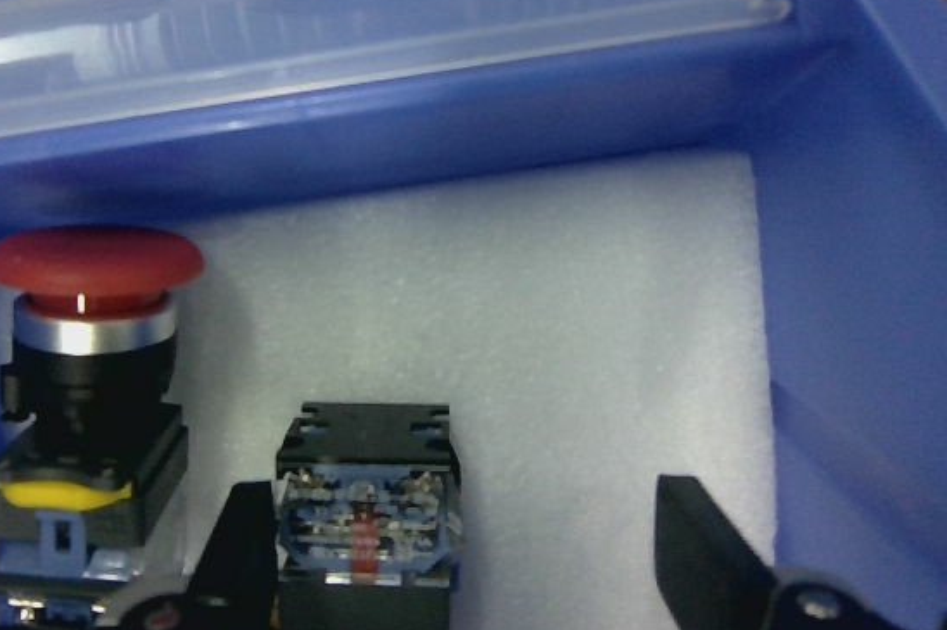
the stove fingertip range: No stove in view.
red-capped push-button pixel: x=90, y=309
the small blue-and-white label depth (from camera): Not found.
